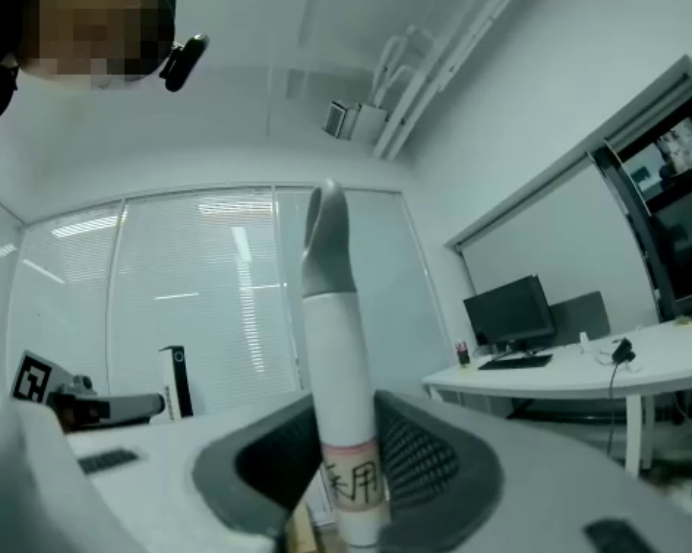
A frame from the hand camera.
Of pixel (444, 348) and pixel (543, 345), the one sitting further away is pixel (444, 348).
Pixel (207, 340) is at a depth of 1.1m.
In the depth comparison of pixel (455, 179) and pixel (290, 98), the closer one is pixel (455, 179).
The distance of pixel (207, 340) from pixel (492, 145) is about 2.3m.
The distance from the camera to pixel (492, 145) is 1.3m.
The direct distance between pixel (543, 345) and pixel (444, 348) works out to 0.7m.
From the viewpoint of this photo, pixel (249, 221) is 1.5m away.
